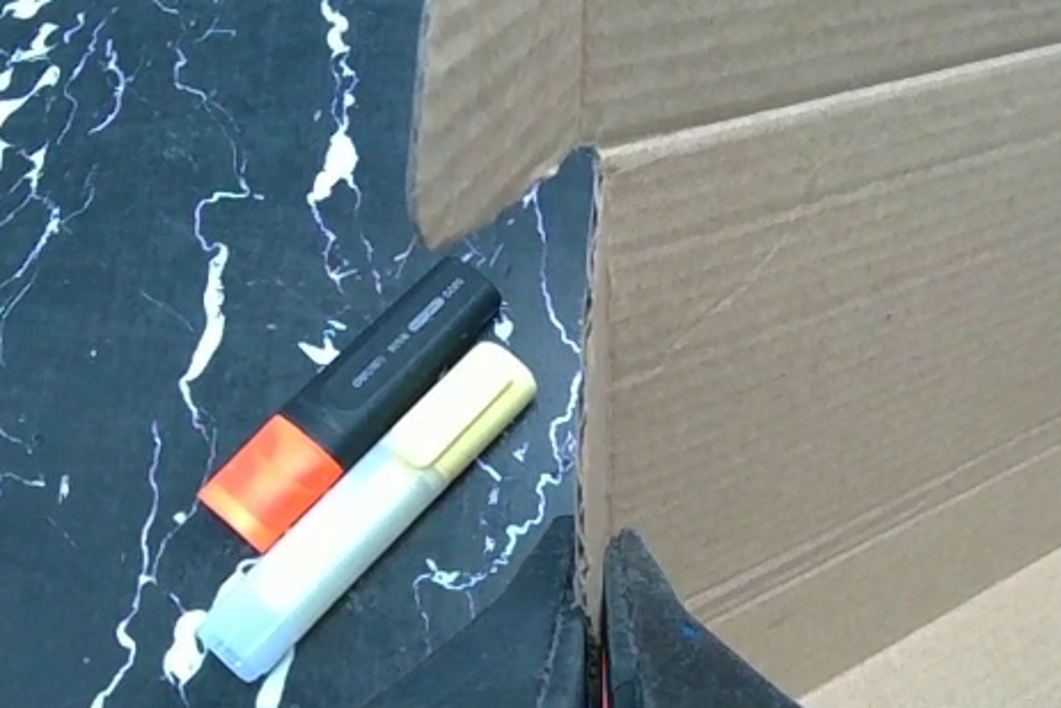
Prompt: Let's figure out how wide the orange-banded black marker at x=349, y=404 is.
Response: 2.7 centimeters, roughly.

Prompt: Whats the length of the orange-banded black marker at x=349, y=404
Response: 10.3 centimeters or so.

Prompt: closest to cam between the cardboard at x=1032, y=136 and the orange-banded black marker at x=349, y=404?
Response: The cardboard is in front.

